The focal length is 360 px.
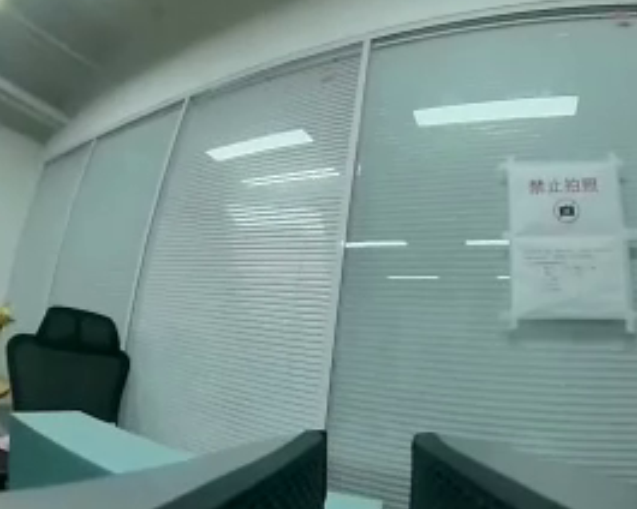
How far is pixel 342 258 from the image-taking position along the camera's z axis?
1140mm

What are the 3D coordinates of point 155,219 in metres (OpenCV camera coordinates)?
(-0.801, -0.170, 1.743)

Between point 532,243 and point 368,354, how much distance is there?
0.554 meters

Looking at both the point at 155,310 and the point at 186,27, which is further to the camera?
the point at 186,27

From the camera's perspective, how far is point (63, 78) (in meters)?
3.127

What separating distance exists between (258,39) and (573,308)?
187.2 centimetres

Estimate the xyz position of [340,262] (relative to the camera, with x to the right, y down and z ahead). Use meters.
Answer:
(0.066, 0.026, 1.136)

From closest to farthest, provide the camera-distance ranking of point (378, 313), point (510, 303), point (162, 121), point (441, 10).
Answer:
point (510, 303), point (378, 313), point (441, 10), point (162, 121)

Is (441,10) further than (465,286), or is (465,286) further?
(441,10)

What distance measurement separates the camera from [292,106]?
1.468m

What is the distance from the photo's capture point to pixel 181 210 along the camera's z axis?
1.650 meters

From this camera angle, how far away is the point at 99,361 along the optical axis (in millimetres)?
1424

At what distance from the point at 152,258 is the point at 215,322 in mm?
554

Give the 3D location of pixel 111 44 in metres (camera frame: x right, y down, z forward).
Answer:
(-1.900, -1.861, 2.870)

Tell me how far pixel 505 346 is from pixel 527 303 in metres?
0.126

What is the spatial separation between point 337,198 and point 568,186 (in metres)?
0.718

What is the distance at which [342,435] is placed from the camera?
3.272 ft

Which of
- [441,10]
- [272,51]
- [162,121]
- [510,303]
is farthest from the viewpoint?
[162,121]

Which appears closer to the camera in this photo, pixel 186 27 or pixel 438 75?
pixel 438 75

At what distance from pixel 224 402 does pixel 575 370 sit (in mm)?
1109

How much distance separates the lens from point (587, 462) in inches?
25.80

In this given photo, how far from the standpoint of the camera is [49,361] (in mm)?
1254

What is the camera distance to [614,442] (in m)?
0.636
